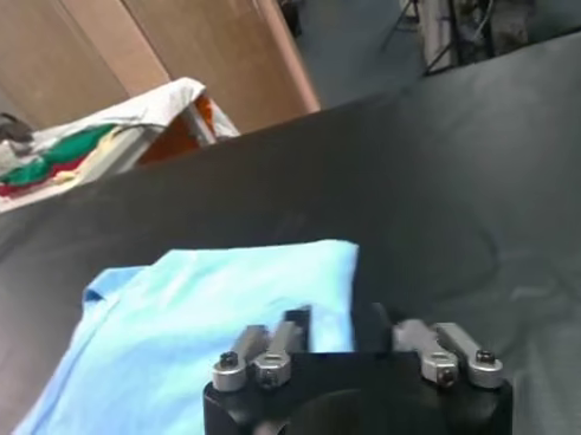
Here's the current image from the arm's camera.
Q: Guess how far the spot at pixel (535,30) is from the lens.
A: 225.2 cm.
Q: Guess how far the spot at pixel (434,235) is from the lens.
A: 29.7 cm.
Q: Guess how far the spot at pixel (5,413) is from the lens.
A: 37.4 cm.
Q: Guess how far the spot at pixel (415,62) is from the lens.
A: 266.7 cm.
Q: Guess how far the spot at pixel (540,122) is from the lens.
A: 33.9 cm.
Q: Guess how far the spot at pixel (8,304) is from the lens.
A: 54.5 cm.
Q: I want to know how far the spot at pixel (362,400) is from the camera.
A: 13.5 cm.
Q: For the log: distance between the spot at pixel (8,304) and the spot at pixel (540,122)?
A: 66.7 cm.
